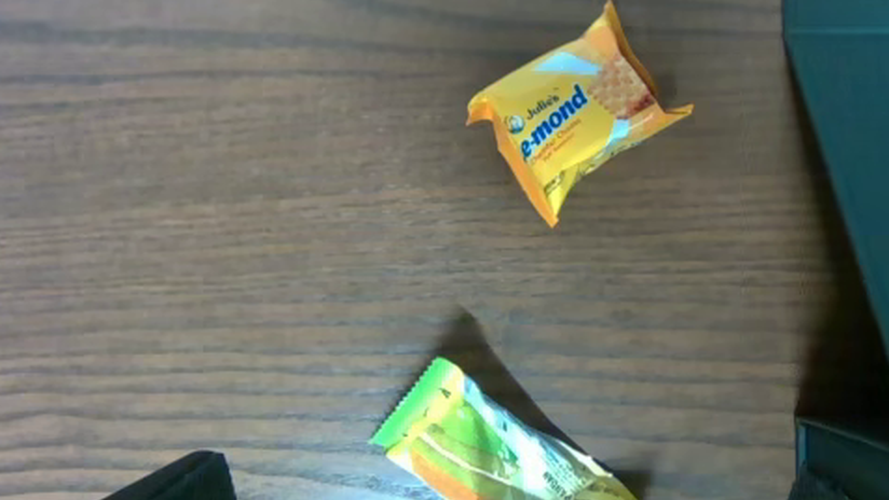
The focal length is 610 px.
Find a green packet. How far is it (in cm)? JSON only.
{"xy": [532, 487], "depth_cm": 23.5}
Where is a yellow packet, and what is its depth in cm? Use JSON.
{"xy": [573, 111], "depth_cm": 23.6}
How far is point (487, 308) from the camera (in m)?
0.259
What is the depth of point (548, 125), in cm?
23.7
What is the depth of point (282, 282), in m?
0.262
